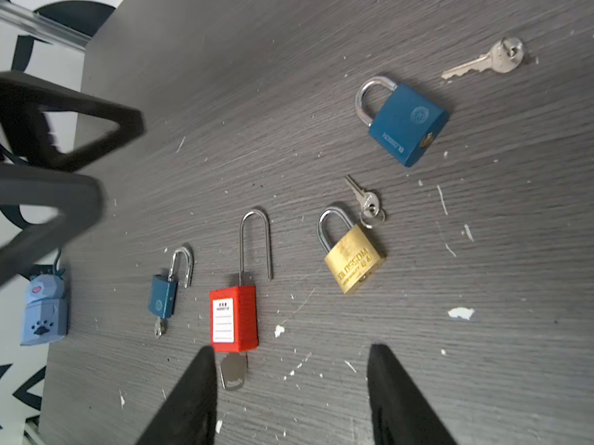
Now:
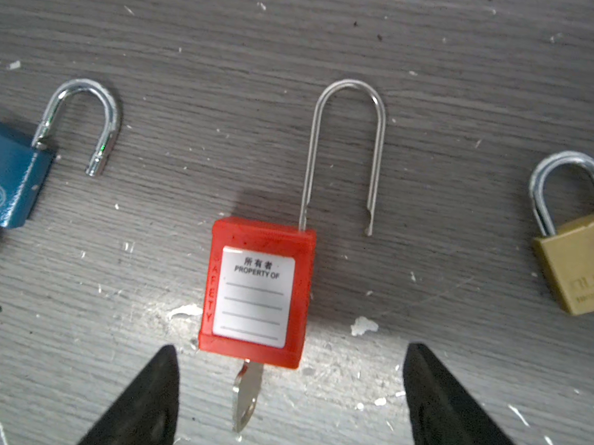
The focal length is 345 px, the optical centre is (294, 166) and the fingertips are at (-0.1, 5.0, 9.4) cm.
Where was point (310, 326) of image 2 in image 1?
[260, 337]
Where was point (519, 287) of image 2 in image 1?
[333, 287]
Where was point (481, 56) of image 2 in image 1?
[296, 176]
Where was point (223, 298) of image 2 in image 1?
[215, 324]
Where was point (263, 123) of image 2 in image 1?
[232, 241]
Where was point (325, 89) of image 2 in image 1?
[242, 218]
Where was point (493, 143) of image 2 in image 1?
[308, 215]
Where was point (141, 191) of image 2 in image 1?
[201, 288]
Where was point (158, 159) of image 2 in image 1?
[205, 272]
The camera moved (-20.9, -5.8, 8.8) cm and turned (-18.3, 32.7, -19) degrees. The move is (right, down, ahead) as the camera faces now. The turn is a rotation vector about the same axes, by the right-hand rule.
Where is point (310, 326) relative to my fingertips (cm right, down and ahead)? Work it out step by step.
In image 1: (260, 337)
Lens distortion: small
With the camera's turn undone = (260, 337) rotated by (18.3, -32.7, 19) degrees = (-11, 183)
Disparity in x = -11 - 310 = -321 px
Pixels from centre = -11 - 294 = -305 px
Depth = (focal length * move right - pixels from centre * move ahead) / disparity = (345 * (-20.9) - (-305) * 8.8) / (-321) = (-7210.5 - (-2684)) / (-321) = -4526.5 / (-321) = 14.1 cm
Right of the camera: about 0.6 cm
Down from the camera: about 6.1 cm
From the fingertips = (right, down, depth) - fingertips = (0.6, 6.1, 14.1) - (-0.1, 5.0, 9.4) = (0.7, 1.1, 4.7) cm
Between the fingers? no
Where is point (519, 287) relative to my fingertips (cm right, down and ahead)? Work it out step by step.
In image 1: (333, 287)
Lens distortion: small
With the camera's turn undone = (333, 287) rotated by (18.3, -32.7, 19) degrees = (102, 150)
Disparity in x = 102 - 519 = -417 px
Pixels from centre = 102 - 294 = -192 px
Depth = (focal length * move right - pixels from centre * move ahead) / disparity = (345 * (-20.9) - (-192) * 8.8) / (-417) = (-7210.5 - (-1689.6)) / (-417) = -5520.9 / (-417) = 13.2 cm
Right of the camera: about 8.6 cm
Down from the camera: about 4.4 cm
From the fingertips = (right, down, depth) - fingertips = (8.6, 4.4, 13.2) - (-0.1, 5.0, 9.4) = (8.7, -0.6, 3.8) cm
Between the fingers? no
